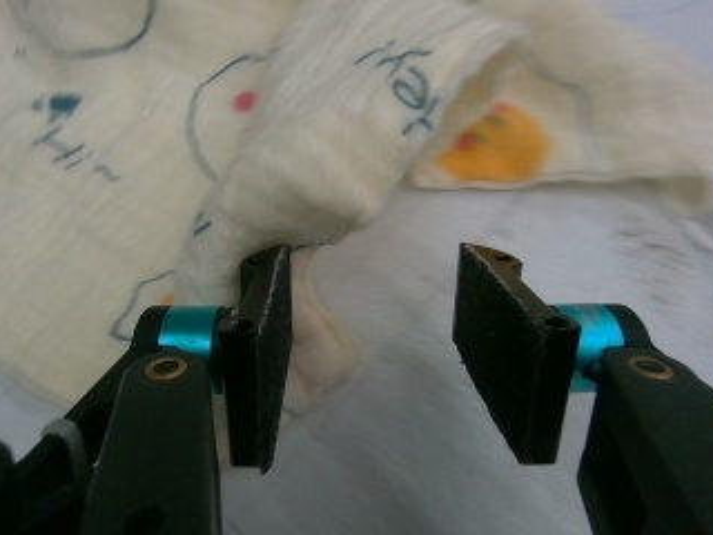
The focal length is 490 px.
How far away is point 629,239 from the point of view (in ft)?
0.437

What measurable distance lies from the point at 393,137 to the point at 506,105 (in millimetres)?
68

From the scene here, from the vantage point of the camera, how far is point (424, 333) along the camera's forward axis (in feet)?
0.387

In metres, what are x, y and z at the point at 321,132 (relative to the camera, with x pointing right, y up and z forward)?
(-0.007, 0.029, 0.103)

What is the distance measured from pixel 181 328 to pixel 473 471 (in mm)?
68

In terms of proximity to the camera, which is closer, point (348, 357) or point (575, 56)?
point (348, 357)

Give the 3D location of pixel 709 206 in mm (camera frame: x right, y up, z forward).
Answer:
(97, 17, 140)

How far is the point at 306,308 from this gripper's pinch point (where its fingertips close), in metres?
0.016

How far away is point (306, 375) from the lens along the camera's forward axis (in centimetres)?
11.2

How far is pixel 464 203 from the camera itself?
5.42 inches

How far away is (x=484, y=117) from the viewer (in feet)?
0.499

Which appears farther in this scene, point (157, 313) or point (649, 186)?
point (649, 186)

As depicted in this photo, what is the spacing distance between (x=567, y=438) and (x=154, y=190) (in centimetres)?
12.2

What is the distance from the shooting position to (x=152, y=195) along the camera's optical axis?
0.136 metres

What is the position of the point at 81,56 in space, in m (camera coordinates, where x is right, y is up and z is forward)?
(-0.094, 0.072, 0.158)

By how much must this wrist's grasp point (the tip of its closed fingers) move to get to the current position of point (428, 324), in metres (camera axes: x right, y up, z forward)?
(0.016, -0.007, 0.007)

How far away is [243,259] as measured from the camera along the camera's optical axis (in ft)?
0.321

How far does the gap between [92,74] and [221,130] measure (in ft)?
0.179

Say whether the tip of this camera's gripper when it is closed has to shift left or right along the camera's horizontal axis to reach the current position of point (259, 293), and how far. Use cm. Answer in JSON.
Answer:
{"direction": "left", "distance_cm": 1.7}

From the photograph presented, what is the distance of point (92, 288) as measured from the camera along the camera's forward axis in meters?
0.121

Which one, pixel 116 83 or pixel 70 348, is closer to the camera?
pixel 70 348

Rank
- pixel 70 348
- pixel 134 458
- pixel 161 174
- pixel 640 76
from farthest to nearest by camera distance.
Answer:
pixel 640 76, pixel 161 174, pixel 70 348, pixel 134 458

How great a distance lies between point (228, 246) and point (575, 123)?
0.378 ft

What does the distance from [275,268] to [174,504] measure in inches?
1.95

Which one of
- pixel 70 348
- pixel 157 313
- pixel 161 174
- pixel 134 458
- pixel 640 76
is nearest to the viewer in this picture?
pixel 134 458

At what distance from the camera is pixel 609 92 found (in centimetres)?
16.1

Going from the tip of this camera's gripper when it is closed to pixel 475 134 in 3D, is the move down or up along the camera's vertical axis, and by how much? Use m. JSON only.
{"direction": "up", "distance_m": 0.047}
